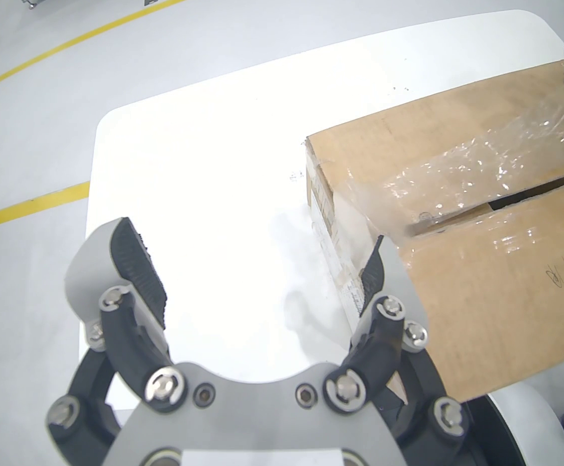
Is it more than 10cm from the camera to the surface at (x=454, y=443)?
No.
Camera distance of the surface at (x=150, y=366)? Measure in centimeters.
About 6.5cm.
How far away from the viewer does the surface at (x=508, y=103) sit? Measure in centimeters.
About 22.6cm.
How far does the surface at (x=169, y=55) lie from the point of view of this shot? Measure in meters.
About 1.398m.
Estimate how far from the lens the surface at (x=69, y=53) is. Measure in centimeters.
About 154.7cm.
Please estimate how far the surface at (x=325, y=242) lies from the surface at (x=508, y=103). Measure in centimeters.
About 22.9cm.
